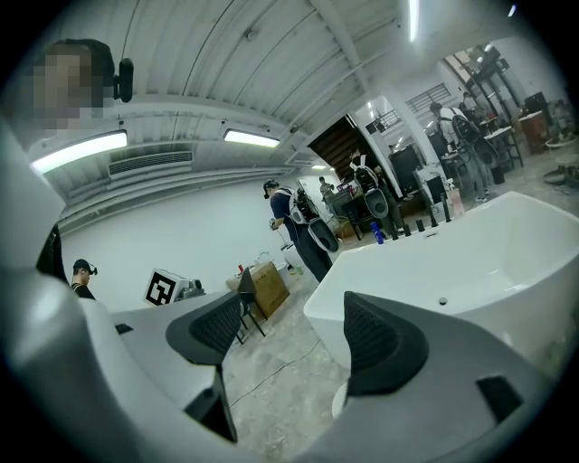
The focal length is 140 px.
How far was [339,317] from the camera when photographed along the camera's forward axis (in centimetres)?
52.3

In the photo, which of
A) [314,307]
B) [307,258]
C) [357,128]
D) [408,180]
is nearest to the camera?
[314,307]

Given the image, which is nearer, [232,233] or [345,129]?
[232,233]

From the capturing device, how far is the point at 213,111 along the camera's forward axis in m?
1.216

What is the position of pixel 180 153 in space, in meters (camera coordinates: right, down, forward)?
(-1.602, -1.079, 1.511)

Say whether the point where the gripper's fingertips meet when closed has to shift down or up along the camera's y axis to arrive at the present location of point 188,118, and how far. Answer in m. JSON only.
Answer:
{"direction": "up", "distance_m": 1.491}

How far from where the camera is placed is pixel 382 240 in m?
0.913

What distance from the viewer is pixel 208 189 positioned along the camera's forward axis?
253.0cm

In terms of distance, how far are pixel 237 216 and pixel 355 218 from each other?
2599mm

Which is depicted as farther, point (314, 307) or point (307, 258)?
point (307, 258)

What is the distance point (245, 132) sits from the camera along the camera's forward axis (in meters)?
1.743

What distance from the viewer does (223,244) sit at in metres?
2.382

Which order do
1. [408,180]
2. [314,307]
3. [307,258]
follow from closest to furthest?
[314,307] → [307,258] → [408,180]

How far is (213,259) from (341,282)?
2.175m

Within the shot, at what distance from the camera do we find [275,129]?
2.440 m

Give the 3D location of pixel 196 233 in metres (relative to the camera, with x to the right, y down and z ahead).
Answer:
(-1.651, 0.103, 2.113)

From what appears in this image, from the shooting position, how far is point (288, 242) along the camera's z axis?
3535 millimetres

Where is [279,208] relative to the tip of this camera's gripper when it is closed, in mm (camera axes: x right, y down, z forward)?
(-135, -277, 1451)

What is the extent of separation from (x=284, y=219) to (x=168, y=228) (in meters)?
1.946

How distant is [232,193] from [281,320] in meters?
2.660

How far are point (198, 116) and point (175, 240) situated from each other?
6.178 feet

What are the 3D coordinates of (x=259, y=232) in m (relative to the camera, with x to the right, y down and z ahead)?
(-0.727, 0.112, 3.031)

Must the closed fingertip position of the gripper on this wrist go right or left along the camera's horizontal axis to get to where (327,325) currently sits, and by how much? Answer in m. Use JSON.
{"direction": "right", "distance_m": 0.184}

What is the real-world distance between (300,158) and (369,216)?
278.5cm

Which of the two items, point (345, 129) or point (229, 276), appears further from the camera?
point (345, 129)

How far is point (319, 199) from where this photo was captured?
17.048 ft

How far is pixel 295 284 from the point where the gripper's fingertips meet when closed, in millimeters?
2450
